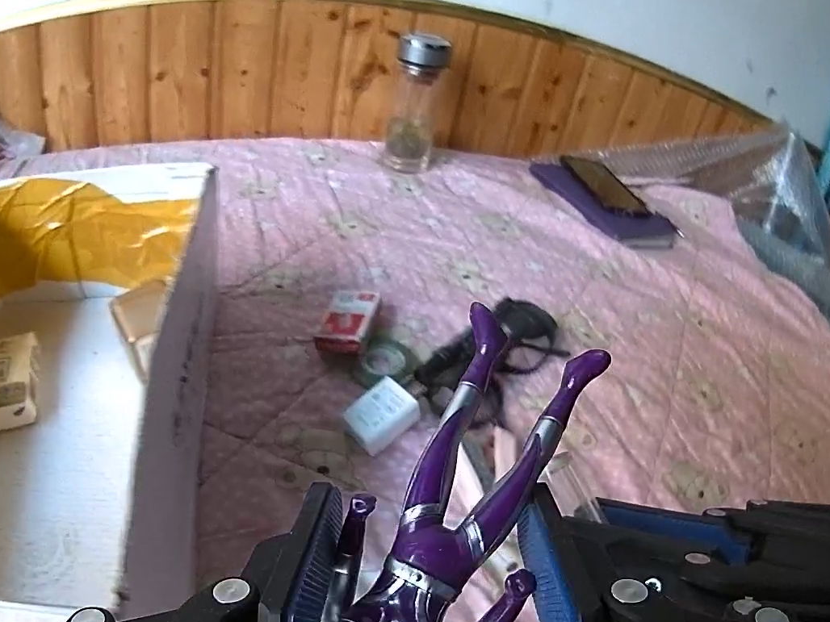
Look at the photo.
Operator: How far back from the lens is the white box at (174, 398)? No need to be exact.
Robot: about 8 in
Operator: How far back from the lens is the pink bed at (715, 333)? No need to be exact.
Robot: about 20 in
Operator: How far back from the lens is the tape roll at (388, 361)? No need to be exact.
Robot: about 14 in
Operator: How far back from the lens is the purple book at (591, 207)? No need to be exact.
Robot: about 25 in
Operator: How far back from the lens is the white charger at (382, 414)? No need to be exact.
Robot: about 12 in
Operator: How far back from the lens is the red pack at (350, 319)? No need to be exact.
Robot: about 14 in
